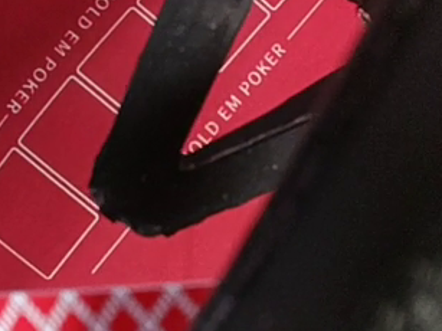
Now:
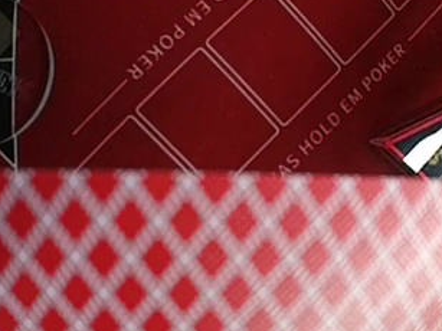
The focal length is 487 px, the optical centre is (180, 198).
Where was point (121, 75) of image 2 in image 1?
[2, 111]
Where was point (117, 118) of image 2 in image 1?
[2, 151]
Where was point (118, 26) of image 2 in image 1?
out of view
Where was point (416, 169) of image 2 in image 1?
hidden
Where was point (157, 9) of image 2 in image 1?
[29, 45]
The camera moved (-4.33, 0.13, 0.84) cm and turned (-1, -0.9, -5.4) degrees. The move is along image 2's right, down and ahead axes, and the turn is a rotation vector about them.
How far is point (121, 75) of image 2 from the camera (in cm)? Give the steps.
Match in image 1: (2, 111)
Lens distortion: too large to triangulate
Estimated depth: about 17.9 cm
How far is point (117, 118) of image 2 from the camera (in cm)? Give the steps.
Match in image 1: (2, 151)
Lens distortion: too large to triangulate
Estimated depth: about 18.1 cm
